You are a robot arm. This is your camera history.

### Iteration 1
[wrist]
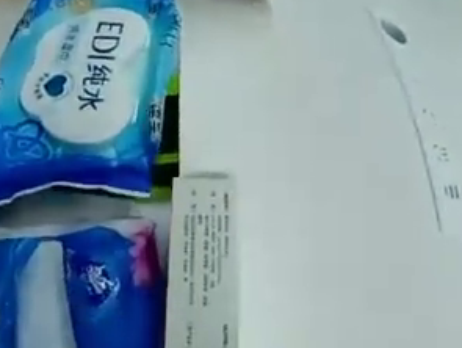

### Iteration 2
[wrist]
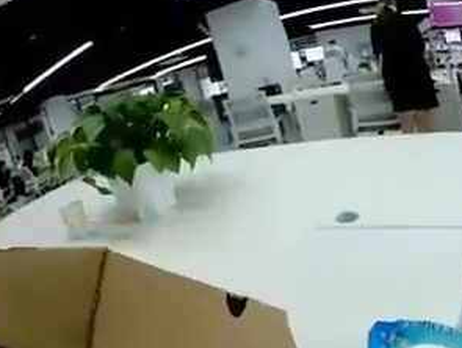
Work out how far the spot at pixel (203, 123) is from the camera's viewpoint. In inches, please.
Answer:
30.5 inches
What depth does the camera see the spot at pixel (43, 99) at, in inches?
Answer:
215.9 inches
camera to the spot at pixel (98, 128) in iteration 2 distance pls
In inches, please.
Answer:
23.7 inches
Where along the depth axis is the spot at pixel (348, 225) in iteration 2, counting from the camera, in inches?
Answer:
19.2 inches
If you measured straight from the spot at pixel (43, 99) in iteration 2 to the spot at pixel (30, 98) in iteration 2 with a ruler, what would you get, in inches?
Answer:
10.1 inches
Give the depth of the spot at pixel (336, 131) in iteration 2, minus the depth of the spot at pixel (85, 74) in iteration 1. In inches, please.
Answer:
114.1 inches
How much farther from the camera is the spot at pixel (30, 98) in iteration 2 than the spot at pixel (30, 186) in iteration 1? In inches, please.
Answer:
205.8 inches
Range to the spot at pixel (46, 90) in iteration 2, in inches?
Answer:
215.5 inches
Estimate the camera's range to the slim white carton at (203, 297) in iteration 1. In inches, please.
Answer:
4.8 inches
